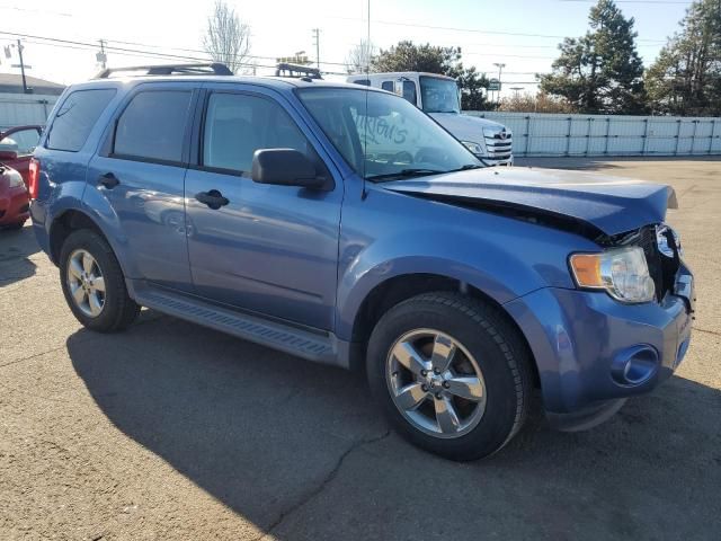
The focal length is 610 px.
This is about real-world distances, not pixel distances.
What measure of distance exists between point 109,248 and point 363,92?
217 centimetres

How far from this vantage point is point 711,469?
9.80 ft

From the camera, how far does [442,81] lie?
13961mm

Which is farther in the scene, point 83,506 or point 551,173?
point 551,173

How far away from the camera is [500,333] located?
9.10 feet

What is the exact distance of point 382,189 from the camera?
3.18m

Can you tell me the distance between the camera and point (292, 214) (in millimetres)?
3389

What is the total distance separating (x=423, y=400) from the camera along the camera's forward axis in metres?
3.09

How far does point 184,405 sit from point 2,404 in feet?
3.52

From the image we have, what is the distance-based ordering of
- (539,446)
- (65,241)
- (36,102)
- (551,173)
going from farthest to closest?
(36,102) > (65,241) > (551,173) > (539,446)

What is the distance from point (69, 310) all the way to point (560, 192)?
4.38 m

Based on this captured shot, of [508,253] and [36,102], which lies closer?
[508,253]

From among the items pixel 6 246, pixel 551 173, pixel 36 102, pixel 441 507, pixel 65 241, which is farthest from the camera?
pixel 36 102

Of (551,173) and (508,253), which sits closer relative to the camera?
(508,253)

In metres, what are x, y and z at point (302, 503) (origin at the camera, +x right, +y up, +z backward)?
(-0.26, -1.03, -2.72)

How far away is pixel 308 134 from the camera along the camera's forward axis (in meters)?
3.45

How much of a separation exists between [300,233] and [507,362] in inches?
51.8

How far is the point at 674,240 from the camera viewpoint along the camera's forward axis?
132 inches

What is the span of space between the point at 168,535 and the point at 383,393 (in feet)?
4.00

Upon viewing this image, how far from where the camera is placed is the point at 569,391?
2668mm

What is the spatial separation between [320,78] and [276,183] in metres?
1.75

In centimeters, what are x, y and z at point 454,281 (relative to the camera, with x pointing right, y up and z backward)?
(46, -5, -298)

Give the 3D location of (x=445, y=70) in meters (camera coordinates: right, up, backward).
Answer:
(5.62, 13.21, -40.56)
